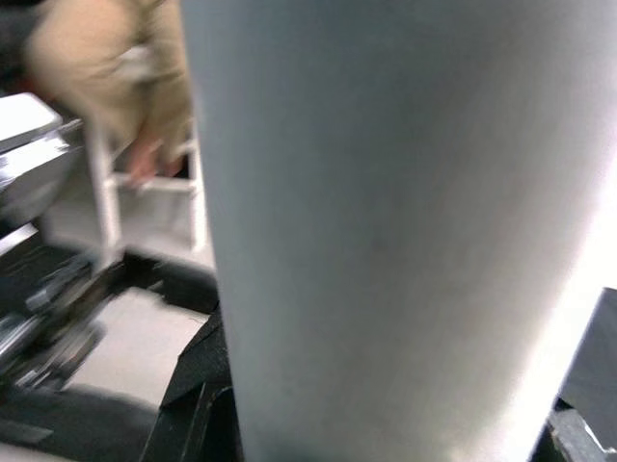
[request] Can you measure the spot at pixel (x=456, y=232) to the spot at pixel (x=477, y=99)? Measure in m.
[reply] The 3D distance between the spot at pixel (x=456, y=232) and the spot at pixel (x=477, y=99) comes to 0.013 m.
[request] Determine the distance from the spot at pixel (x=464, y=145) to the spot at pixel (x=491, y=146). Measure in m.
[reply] Between the spot at pixel (x=464, y=145) and the spot at pixel (x=491, y=146), the distance is 0.003 m.
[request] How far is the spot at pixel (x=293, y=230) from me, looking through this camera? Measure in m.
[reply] The distance between the lens and the spot at pixel (x=293, y=230) is 0.044 m.
